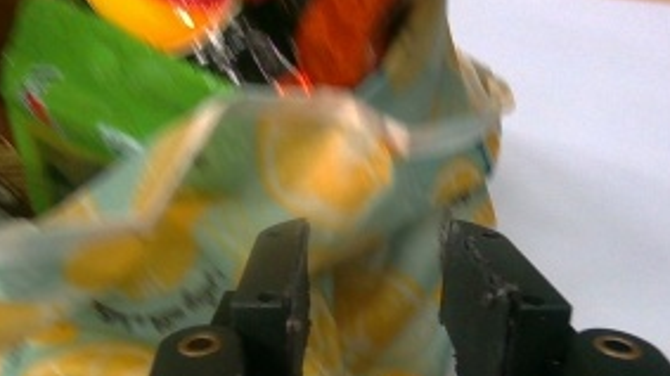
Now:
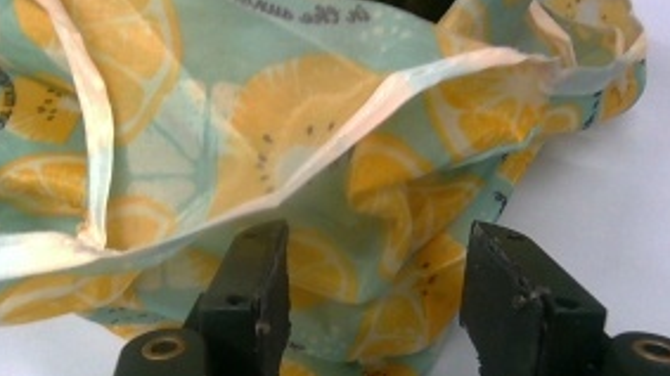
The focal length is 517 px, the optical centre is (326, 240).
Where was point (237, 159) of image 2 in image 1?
hidden
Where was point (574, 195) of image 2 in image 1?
hidden
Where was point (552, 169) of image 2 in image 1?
hidden
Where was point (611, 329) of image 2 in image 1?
out of view
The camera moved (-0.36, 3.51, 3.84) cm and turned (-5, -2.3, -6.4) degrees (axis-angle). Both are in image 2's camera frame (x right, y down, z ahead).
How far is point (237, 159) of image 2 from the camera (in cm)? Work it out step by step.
In image 1: hidden, so can't triangulate
Depth ≈ 9.2 cm
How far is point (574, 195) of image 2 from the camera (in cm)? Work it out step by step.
In image 1: hidden, so can't triangulate
Depth ≈ 20.0 cm
